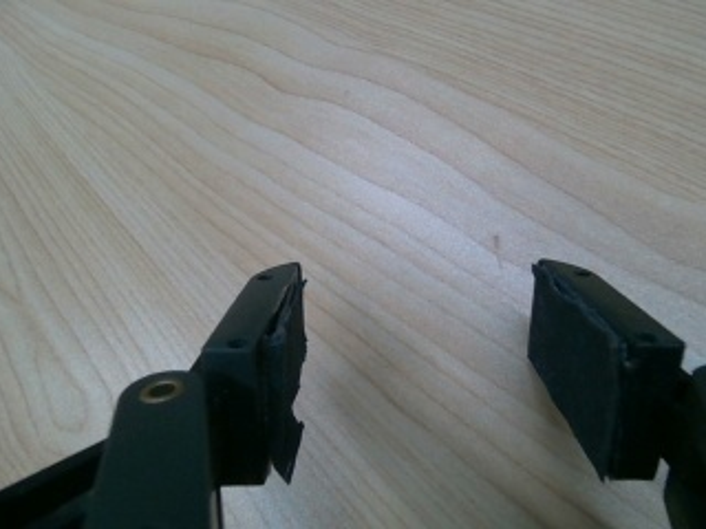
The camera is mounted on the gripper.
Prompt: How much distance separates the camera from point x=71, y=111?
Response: 19.4 centimetres

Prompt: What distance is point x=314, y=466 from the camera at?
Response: 10.9 centimetres

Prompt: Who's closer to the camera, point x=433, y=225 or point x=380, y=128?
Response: point x=433, y=225

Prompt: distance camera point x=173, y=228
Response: 15.2 centimetres

